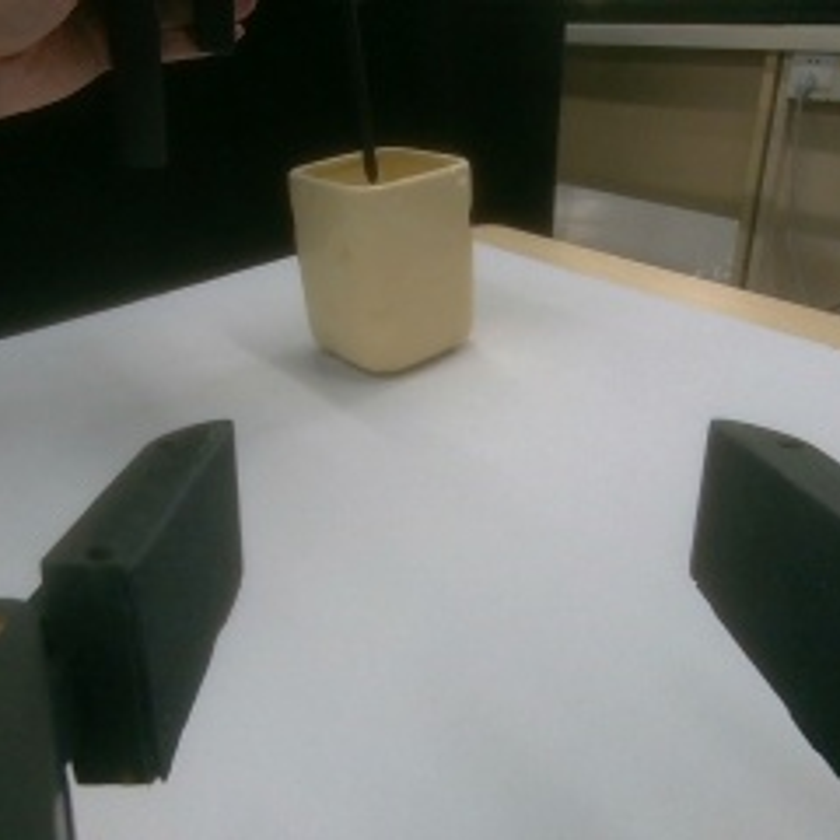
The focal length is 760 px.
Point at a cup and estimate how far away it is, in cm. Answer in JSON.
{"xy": [379, 232], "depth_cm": 39.6}
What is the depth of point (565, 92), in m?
2.02
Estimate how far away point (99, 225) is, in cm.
102.2
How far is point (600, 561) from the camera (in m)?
0.30
